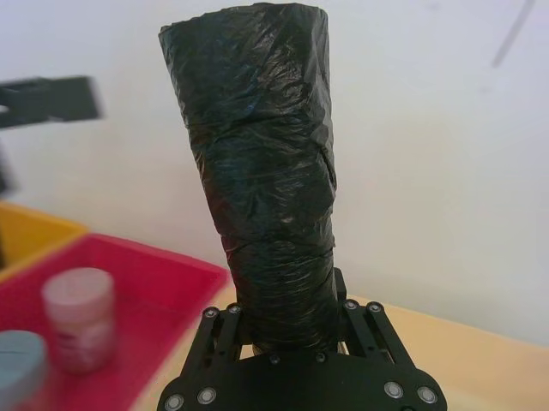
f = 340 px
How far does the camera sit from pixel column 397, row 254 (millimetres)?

About 406 millimetres.

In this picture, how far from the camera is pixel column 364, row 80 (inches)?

About 13.9 inches.

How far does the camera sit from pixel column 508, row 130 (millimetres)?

About 333 millimetres.

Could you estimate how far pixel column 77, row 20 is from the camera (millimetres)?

About 415 millimetres.

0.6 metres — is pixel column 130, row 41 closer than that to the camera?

Yep.

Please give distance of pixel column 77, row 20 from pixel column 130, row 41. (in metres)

About 0.077 metres.

